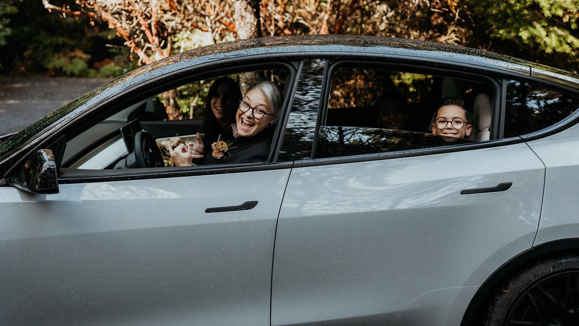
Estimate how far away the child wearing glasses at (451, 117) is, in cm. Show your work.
Edge pixels: (430, 129), (472, 129)
Real size ≈ 21.4 cm
Size in pixels = 472 - 430 = 42 px
Focal length ≈ 570 px
Depth = focal length × real size / size in pixels = 570 × 21.4 / 42 = 290.4 cm
